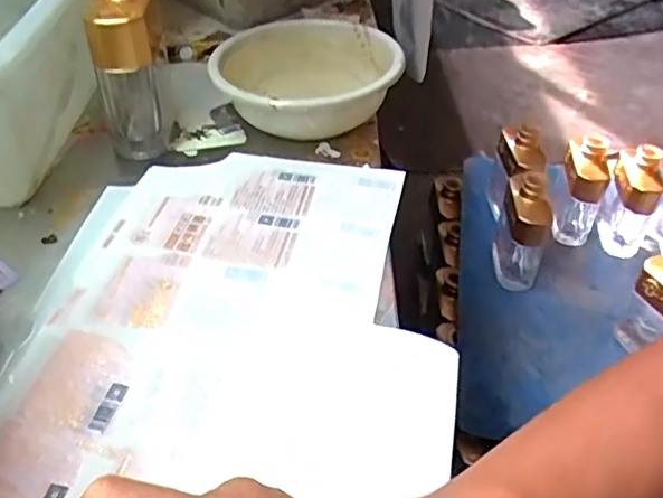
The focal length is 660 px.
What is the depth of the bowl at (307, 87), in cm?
68.5
